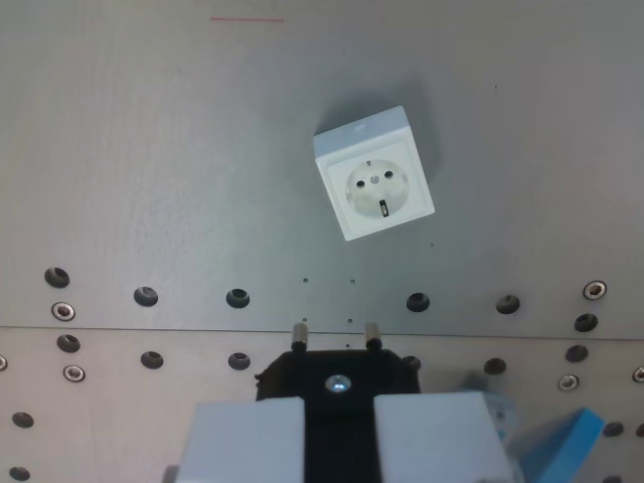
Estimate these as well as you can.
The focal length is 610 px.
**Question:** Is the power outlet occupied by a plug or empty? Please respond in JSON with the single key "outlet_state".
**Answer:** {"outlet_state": "empty"}

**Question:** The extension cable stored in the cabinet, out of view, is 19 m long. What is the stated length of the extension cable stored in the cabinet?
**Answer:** 19 m

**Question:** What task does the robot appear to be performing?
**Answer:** Approaching a white object, possibly to grasp it

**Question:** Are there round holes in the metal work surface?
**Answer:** Yes, the metal surface contains a number of round holes.

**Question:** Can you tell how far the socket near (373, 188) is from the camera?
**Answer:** Approx. 39.5 cm

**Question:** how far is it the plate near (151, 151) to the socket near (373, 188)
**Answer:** Approx. 15.3 cm

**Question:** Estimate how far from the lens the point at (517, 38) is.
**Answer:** Approx. 38.6 cm

